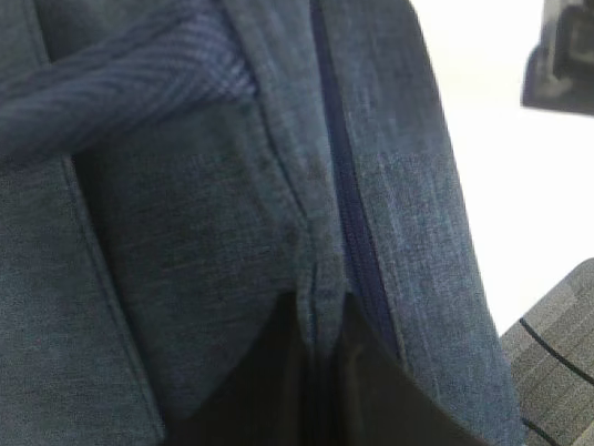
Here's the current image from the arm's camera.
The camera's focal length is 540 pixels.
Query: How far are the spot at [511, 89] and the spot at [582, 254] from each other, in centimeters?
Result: approx. 13.7 centimeters
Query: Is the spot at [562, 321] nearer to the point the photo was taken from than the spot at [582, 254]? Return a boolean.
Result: false
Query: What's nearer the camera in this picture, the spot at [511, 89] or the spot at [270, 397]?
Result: the spot at [270, 397]
